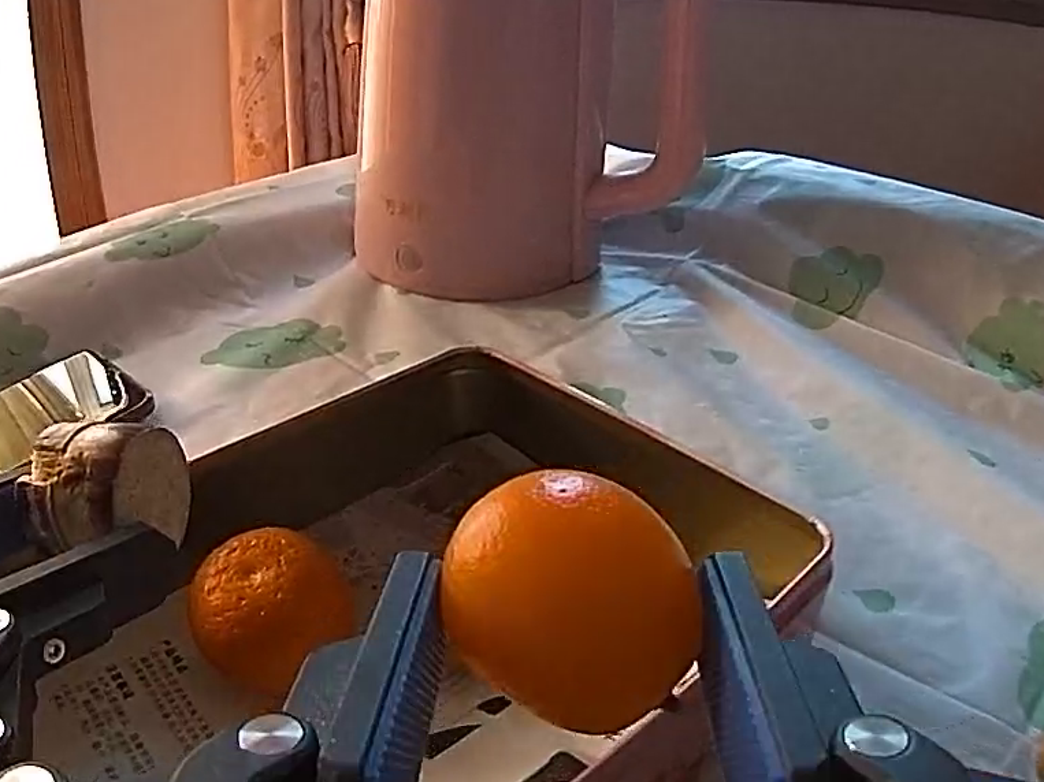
Tell me how wide the small orange fruit near (565, 584) is. Use centimeters.
Answer:
3.6 centimeters
